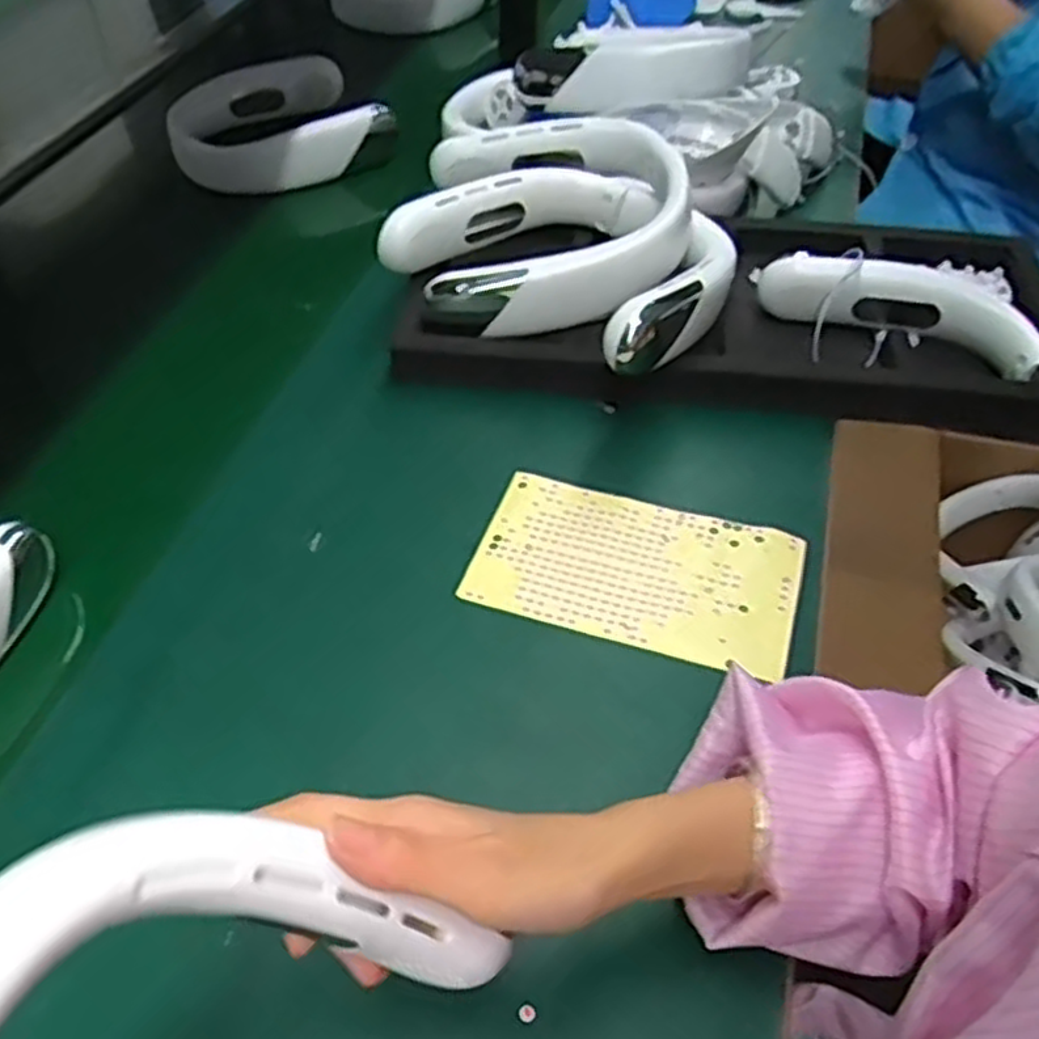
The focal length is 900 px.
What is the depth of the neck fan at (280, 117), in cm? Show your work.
Opposite edges: (173, 157), (389, 107)
Actual size ≈ 22.3 cm
Size in pixels = √((389 − 173)² + (157 − 107)²) = 222 px
Distance = focal length × actual size ÷ size in pixels = 900 × 22.3 ÷ 222 = 90.4 cm
